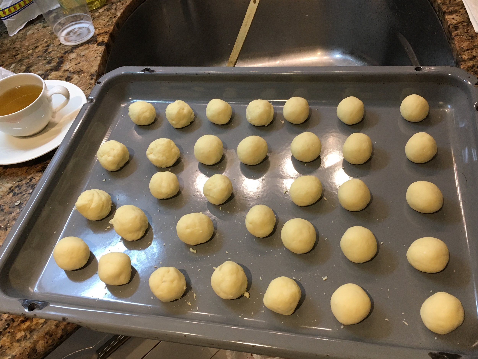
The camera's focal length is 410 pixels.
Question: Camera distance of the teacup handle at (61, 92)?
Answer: 512mm, roughly.

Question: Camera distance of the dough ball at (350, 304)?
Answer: 369mm, roughly.

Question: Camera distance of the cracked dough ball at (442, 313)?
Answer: 356mm, roughly.

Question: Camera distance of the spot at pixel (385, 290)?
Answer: 395mm, roughly.

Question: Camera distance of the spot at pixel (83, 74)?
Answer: 591mm, roughly.

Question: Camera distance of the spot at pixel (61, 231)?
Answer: 474mm, roughly.

